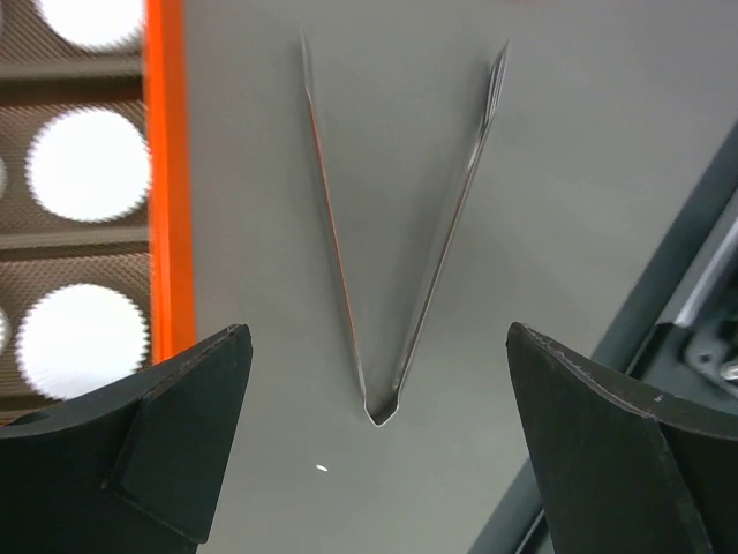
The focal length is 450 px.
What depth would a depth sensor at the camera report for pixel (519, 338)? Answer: 138mm
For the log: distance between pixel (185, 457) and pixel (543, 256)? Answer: 285mm
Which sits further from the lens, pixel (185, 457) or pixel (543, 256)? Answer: Pixel (543, 256)
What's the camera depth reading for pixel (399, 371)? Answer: 316mm
